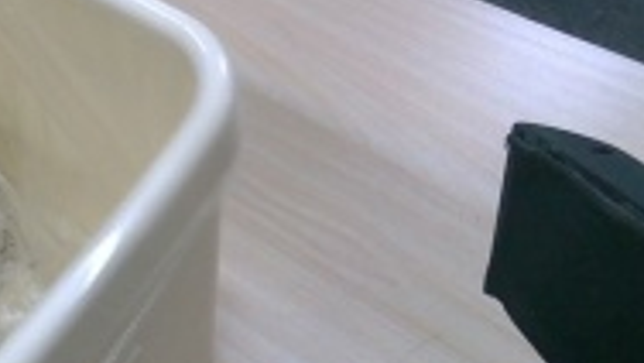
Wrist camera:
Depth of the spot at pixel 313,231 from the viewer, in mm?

318 millimeters

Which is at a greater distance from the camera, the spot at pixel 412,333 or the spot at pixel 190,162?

The spot at pixel 412,333

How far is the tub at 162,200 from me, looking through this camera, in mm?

147 millimeters

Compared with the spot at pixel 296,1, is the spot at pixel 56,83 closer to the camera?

Yes

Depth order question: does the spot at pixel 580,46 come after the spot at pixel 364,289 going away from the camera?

Yes

